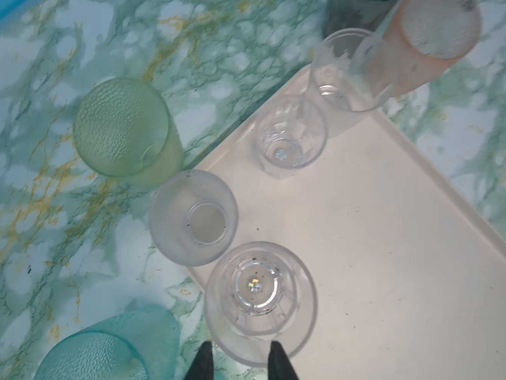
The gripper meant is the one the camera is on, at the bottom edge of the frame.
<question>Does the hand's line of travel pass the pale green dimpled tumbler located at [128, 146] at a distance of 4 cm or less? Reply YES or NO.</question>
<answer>NO</answer>
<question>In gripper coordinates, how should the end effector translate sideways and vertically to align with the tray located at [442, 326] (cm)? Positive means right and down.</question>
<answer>[21.5, 13.7]</answer>
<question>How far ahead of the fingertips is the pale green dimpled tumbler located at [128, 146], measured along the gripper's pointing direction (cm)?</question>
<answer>13.8</answer>
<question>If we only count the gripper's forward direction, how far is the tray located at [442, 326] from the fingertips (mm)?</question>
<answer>123</answer>
